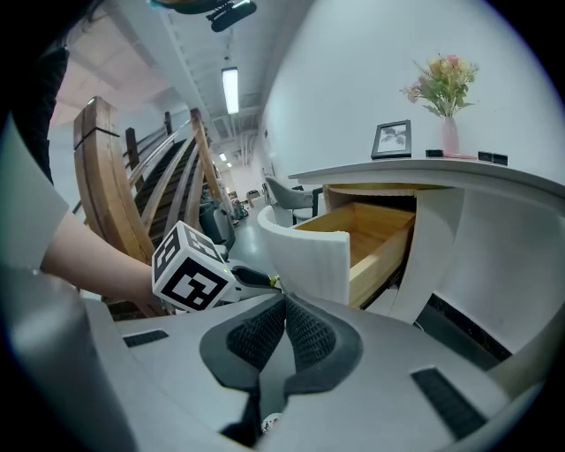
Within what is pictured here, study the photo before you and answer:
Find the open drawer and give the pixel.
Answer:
(370,234)

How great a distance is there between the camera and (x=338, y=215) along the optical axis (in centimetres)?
39.2

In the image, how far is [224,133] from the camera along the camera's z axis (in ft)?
10.874

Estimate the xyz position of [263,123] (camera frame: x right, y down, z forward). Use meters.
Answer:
(-0.486, -2.376, 2.589)

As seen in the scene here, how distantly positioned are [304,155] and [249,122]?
2850 millimetres

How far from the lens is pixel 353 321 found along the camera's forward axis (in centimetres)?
6.1

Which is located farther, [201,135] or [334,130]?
[201,135]

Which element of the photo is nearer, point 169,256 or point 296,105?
point 169,256

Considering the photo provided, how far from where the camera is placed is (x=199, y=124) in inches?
69.80

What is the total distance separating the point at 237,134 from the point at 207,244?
14.879ft

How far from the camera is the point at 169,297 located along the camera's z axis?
0.100m

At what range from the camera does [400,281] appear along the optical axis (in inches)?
9.56

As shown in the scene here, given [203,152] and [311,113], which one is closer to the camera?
[311,113]

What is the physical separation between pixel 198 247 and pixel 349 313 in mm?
146

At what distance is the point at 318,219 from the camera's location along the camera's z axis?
14.67 inches

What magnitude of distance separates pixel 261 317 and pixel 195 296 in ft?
0.293

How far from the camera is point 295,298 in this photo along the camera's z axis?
0.093 metres

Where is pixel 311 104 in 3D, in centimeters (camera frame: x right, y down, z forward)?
(24.5, -114.1, 97.7)
